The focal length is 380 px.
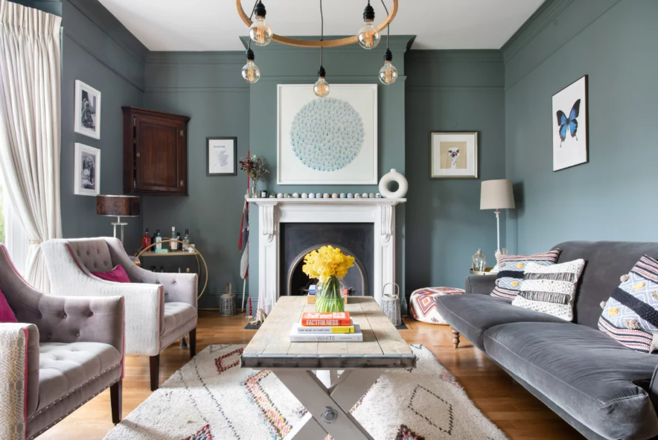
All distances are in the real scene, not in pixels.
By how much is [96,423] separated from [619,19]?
13.4 ft

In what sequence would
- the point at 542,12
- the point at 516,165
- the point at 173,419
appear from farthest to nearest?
the point at 516,165 → the point at 542,12 → the point at 173,419

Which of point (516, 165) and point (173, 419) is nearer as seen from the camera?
point (173, 419)

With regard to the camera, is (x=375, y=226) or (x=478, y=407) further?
(x=375, y=226)

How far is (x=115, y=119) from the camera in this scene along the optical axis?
13.1ft

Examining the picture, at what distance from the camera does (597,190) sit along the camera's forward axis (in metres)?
2.92

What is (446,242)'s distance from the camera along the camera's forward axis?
4.43 metres

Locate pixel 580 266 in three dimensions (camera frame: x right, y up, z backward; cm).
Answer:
(158, -29, -239)

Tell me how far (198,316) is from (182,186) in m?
1.51

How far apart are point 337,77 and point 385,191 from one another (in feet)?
4.45

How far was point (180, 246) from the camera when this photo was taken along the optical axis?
4.41 m

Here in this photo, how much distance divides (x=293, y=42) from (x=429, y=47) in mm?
2701

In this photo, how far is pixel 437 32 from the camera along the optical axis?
4.01 metres

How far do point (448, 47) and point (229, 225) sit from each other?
3280 millimetres

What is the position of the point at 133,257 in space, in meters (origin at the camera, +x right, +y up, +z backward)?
(-1.81, -0.35, -3.54)

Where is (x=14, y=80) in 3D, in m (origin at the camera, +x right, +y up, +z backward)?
(-2.26, 1.00, -2.74)

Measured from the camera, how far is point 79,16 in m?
3.36

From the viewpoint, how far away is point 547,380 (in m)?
1.58

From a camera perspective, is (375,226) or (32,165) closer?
(32,165)

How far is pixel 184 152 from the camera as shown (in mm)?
4523

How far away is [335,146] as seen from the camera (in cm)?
414

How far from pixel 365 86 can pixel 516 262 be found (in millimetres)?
2383

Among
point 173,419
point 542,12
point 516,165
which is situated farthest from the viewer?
point 516,165
